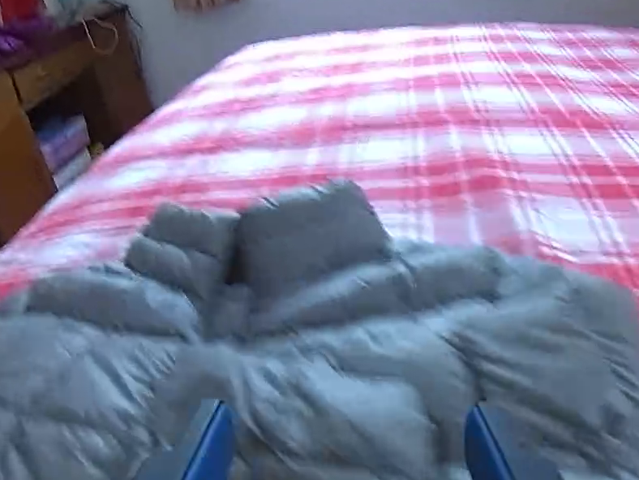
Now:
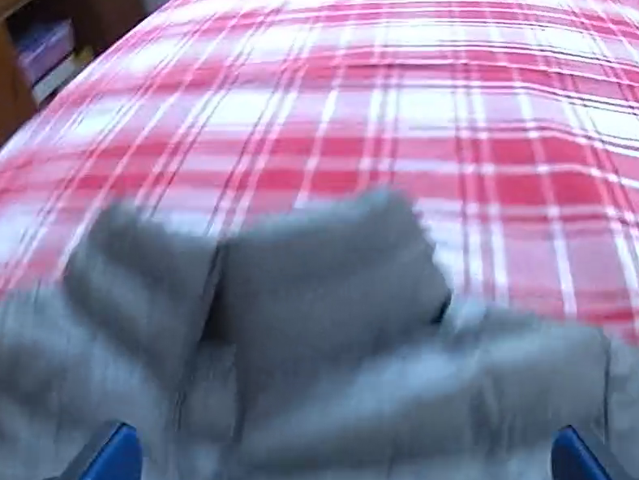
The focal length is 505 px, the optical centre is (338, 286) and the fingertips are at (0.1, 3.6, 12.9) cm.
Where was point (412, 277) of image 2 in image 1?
[360, 227]
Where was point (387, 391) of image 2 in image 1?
[344, 285]
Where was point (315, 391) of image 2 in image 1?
[298, 296]
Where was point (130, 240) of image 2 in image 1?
[174, 225]
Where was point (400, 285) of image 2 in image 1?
[351, 230]
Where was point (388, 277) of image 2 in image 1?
[342, 226]
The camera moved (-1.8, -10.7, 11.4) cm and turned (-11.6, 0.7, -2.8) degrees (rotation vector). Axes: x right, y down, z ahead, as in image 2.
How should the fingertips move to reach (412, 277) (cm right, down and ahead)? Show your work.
In image 1: (360, 227)
Lens distortion: small
With the camera's turn undone = (360, 227) rotated by (11.6, -0.7, 2.8) degrees = (360, 121)
Parallax in y = 121 - 277 = -156 px
Pixels from centre = 121 - 286 = -165 px
Depth = (focal length × move down - pixels from centre × move ahead) / parallax = (505 × (-10.7) - (-165) × 11.4) / (-156) = (-5403.5 - (-1881)) / (-156) = -3522.5 / (-156) = 22.6 cm
Right of the camera = (x - centre x) × depth / focal length = (412 - 338) × 22.6 / 505 = 3.3 cm
Down from the camera = (y - centre y) × depth / focal length = (277 - 286) × 22.6 / 505 = -0.4 cm
From the fingertips = (right, down, depth) - fingertips = (3.3, -0.4, 22.6) - (0.1, 3.6, 12.9) = (3.2, -4.0, 9.7) cm
Between the fingers? no
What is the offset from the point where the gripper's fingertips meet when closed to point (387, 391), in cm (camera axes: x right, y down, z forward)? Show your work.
In image 1: (344, 285)
Lens distortion: small
With the camera's turn undone = (344, 285) rotated by (11.6, -0.7, 2.8) degrees = (340, 181)
Parallax in y = 181 - 391 = -210 px
Pixels from centre = 181 - 286 = -105 px
Depth = (focal length × move down - pixels from centre × move ahead) / parallax = (505 × (-10.7) - (-105) × 11.4) / (-210) = (-5403.5 - (-1197)) / (-210) = -4206.5 / (-210) = 20.0 cm
Right of the camera = (x - centre x) × depth / focal length = (387 - 338) × 20.0 / 505 = 1.9 cm
Down from the camera = (y - centre y) × depth / focal length = (391 - 286) × 20.0 / 505 = 4.2 cm
From the fingertips = (right, down, depth) - fingertips = (1.9, 4.2, 20.0) - (0.1, 3.6, 12.9) = (1.8, 0.6, 7.1) cm
Between the fingers? no
